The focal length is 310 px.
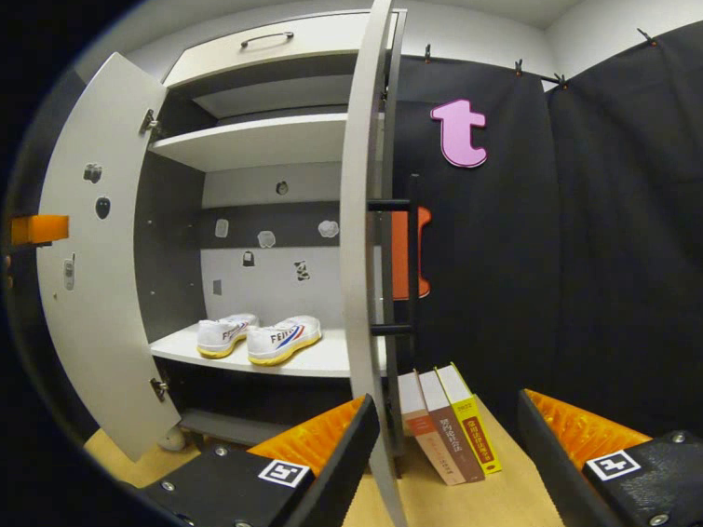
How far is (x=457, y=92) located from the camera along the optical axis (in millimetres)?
813

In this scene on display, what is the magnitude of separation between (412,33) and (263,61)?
2.877ft

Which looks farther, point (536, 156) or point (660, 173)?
point (536, 156)

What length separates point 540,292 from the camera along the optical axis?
773mm

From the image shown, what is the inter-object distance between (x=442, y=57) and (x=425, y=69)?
0.435 feet

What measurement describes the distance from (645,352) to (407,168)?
92.0 cm

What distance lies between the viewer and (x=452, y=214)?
32.31 inches

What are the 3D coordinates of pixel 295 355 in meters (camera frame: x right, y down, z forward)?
(-0.114, 0.191, 0.532)

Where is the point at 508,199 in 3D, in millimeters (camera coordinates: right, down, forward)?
(469, -225, 790)

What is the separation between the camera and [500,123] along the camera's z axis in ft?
2.617

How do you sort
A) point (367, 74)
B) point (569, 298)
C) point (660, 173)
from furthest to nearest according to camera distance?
point (569, 298), point (660, 173), point (367, 74)

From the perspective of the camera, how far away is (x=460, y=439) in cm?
46.0

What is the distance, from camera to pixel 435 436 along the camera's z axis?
454 millimetres

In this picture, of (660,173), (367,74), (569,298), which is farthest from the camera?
(569,298)

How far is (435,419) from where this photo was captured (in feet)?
1.485

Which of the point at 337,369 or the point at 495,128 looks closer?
the point at 337,369

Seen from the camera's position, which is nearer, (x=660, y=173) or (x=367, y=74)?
(x=367, y=74)

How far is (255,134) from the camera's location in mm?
519

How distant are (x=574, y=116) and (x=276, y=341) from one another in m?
1.145

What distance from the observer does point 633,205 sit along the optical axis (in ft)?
1.647

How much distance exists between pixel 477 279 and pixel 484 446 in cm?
53.4

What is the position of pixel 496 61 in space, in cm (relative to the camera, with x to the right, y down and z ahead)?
(51.0, -95.4, 84.2)

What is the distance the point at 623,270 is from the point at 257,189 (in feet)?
3.346
